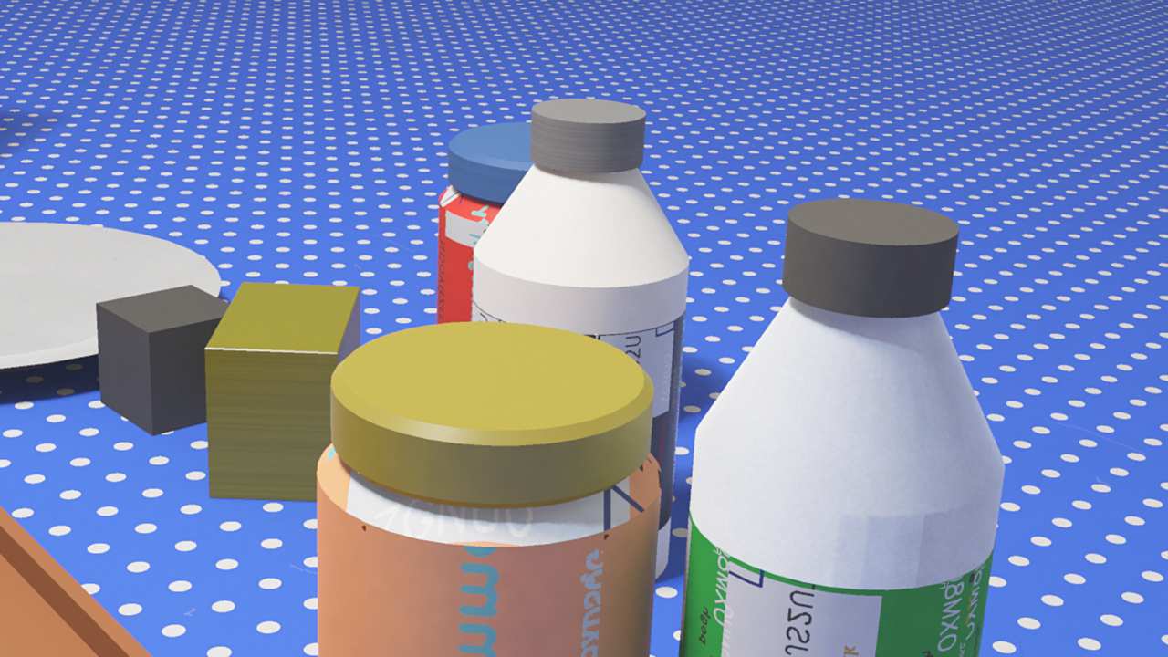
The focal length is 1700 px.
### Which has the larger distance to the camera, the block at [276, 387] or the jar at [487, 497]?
block

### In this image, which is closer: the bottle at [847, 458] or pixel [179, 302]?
bottle at [847, 458]

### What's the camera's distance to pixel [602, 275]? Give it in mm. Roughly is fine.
432

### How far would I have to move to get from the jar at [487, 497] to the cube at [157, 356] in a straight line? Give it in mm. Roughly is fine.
276

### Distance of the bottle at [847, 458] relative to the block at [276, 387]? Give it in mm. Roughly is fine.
248

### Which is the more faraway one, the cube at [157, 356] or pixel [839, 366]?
cube at [157, 356]

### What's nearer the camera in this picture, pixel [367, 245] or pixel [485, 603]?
pixel [485, 603]

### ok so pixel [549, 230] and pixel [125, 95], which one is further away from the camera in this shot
pixel [125, 95]

